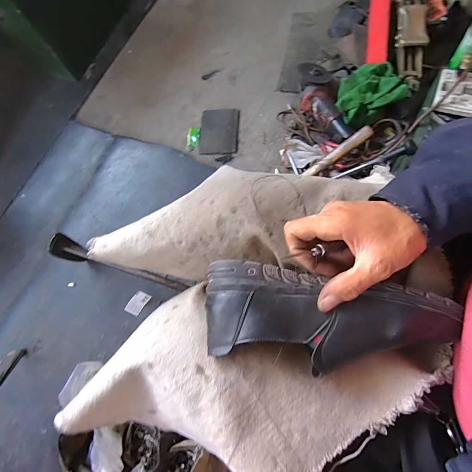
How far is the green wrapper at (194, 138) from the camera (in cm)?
89.9
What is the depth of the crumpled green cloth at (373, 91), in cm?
73.0
